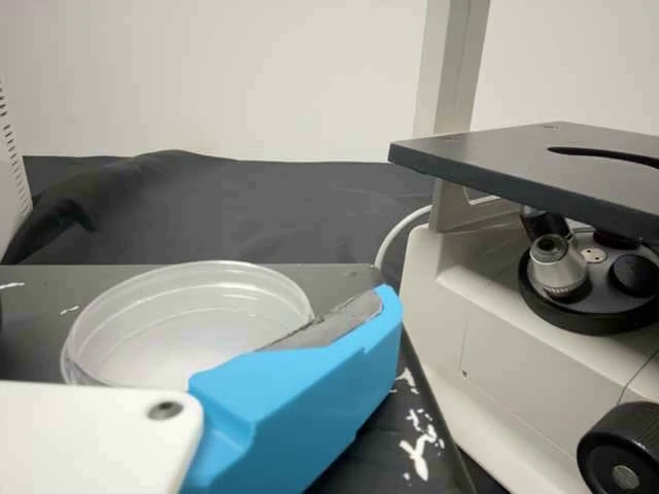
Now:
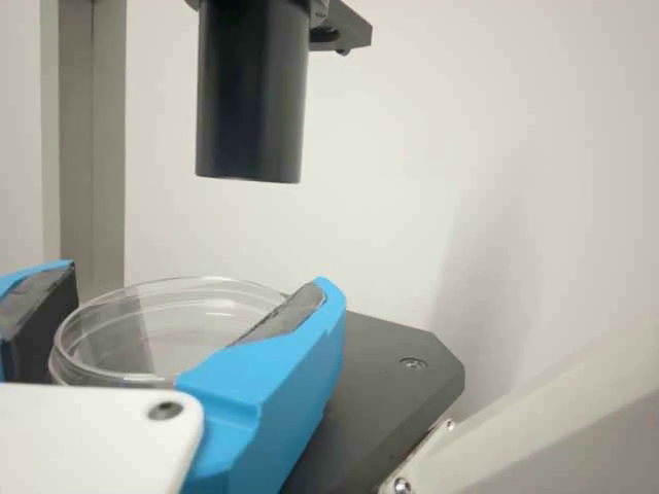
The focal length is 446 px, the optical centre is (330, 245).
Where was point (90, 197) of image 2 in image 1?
[452, 97]
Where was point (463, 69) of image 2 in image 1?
out of view
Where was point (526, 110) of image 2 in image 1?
out of view
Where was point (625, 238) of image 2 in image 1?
out of view
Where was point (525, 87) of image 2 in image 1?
out of view
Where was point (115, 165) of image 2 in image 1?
[473, 70]
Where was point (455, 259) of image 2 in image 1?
out of view
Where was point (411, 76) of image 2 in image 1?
out of view
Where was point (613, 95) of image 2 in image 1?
out of view
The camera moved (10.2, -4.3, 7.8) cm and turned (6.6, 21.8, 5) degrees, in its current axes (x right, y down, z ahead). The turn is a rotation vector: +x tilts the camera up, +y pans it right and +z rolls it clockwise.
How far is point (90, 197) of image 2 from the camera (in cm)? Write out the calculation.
In image 1: (452, 97)
Lens distortion: small
With the camera's turn undone = (452, 97) rotated by (-6.6, -21.8, -5) degrees = (268, 153)
Shift in x = 268 - 90 = 178 px
Pixels from centre = 268 - 330 = -62 px
Depth = (focal length * move right - pixels from centre * move ahead) / shift = (446 * 10.2 - (-62) * 7.8) / 178 = (4549.2 - (-483.6)) / 178 = 5032.8 / 178 = 28.3 cm
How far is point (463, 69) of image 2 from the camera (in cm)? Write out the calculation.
In image 1: out of view, so can't triangulate
Estimated depth: about 37.1 cm
